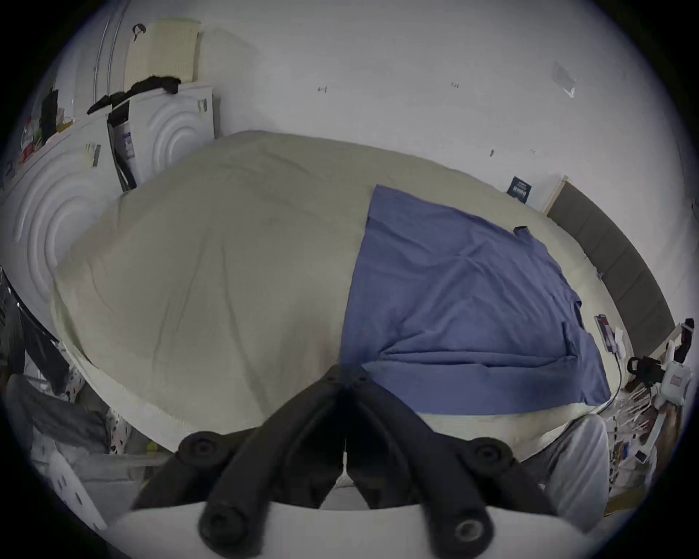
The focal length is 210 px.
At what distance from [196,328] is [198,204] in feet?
0.913

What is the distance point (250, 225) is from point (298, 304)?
0.168 meters

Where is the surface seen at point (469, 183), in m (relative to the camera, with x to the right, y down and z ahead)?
(0.520, -0.423, 0.742)

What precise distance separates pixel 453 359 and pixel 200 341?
27.7 cm

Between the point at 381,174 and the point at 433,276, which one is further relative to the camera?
the point at 381,174

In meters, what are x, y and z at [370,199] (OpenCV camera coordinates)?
(0.042, -0.168, 0.411)

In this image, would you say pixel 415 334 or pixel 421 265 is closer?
pixel 415 334

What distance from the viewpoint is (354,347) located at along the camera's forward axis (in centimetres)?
20.4

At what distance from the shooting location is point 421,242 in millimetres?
338

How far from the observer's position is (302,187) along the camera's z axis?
0.400 metres

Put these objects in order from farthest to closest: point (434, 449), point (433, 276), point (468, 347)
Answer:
1. point (433, 276)
2. point (468, 347)
3. point (434, 449)

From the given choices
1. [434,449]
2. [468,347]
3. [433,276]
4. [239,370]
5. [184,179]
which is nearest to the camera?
[434,449]

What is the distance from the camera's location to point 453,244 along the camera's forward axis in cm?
35.4

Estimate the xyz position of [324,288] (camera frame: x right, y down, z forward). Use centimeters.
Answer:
(-3.0, 1.0, 24.5)

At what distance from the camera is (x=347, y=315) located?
0.227m

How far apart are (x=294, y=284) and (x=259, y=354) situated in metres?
0.093

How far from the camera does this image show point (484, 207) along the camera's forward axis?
0.567 m

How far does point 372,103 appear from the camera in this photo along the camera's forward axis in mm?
786

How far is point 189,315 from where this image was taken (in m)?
0.187

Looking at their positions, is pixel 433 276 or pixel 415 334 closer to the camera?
pixel 415 334

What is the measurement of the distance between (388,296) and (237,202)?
0.317 meters

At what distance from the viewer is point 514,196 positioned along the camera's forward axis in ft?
3.274

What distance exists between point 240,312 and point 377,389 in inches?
7.07
